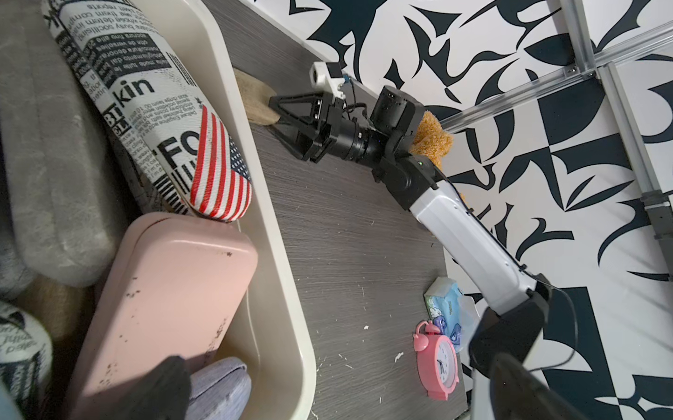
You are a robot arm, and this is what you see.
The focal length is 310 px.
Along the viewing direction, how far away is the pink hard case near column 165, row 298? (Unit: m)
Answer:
0.165
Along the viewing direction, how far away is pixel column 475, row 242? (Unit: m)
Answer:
0.427
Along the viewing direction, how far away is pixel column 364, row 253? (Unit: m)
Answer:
0.607
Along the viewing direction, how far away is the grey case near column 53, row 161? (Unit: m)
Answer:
0.154
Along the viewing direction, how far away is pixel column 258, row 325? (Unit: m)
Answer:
0.251
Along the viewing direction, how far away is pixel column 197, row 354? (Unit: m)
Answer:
0.195
